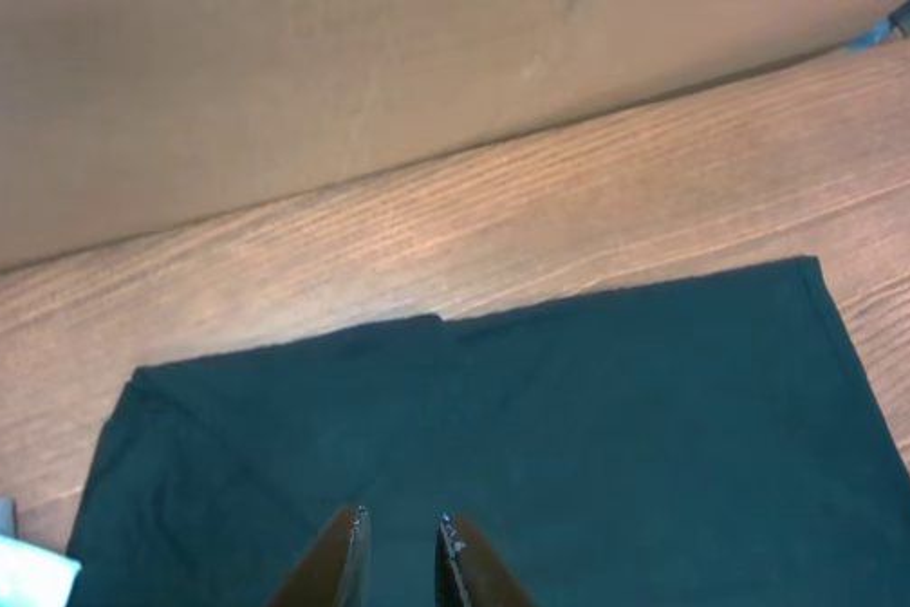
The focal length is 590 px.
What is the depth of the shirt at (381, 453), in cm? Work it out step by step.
Real size ~ 62.3 cm
Opposite edges: (96, 453), (898, 453)
Size in the image = 898 - 96 = 802 px
Distance = focal length * real size / size in the image = 590 * 62.3 / 802 = 45.8 cm
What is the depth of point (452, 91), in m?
0.42
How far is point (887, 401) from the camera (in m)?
0.51
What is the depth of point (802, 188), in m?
0.58
